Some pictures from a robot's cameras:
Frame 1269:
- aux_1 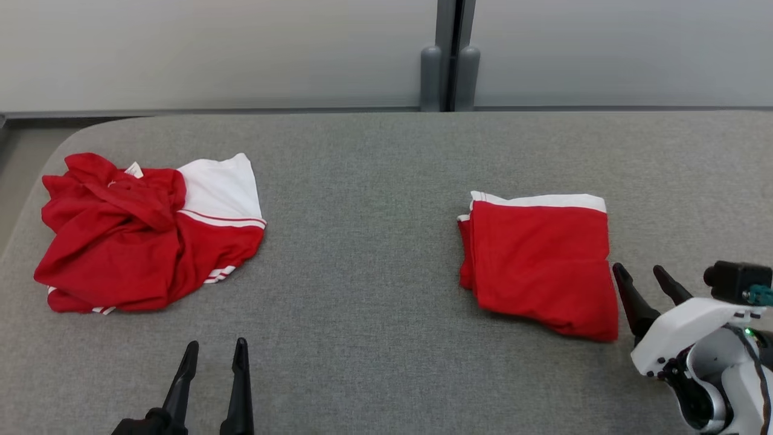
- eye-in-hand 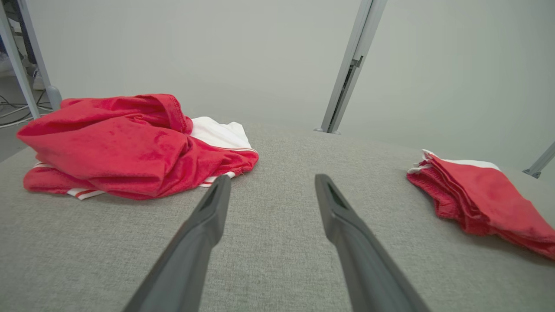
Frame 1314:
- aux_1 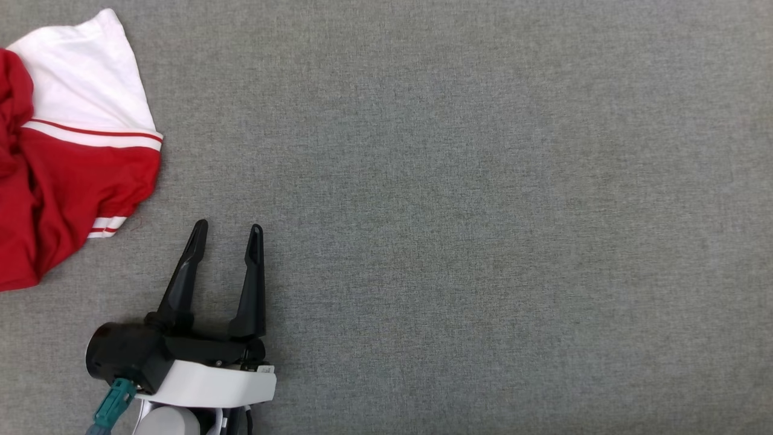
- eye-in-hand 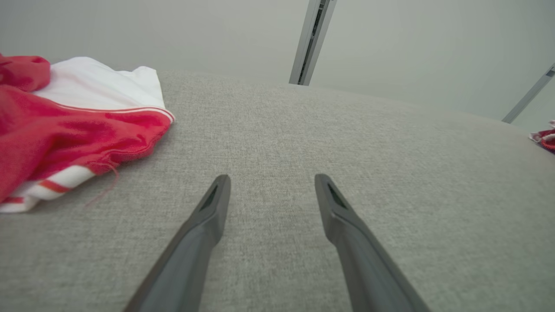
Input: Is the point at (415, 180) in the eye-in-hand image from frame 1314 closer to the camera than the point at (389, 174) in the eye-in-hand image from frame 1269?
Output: Yes
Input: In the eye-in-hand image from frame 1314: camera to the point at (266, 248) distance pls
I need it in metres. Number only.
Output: 0.098
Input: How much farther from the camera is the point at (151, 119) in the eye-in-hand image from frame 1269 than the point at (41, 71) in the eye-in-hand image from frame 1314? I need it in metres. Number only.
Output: 0.077
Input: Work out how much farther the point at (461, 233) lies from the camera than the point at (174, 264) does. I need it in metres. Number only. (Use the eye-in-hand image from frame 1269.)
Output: 0.185
